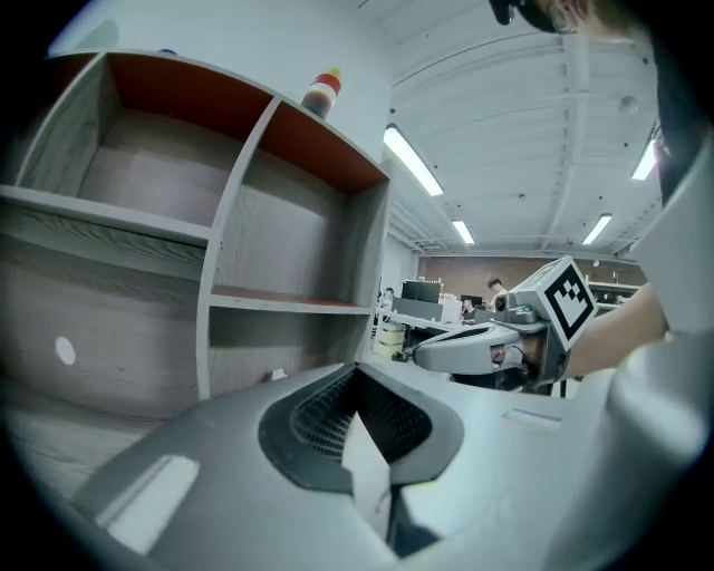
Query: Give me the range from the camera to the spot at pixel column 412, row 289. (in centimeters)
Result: Estimated at 248.6 centimeters.
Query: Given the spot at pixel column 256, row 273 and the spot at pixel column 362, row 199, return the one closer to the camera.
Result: The spot at pixel column 256, row 273 is closer.
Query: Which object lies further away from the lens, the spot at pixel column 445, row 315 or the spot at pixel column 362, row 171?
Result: the spot at pixel column 445, row 315
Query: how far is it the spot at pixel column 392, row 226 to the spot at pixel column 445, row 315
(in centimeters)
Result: Approximately 271.3 centimeters.
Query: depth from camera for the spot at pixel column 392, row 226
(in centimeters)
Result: Maybe 403.0 centimeters.
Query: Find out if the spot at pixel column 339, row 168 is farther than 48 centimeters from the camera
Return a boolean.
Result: False
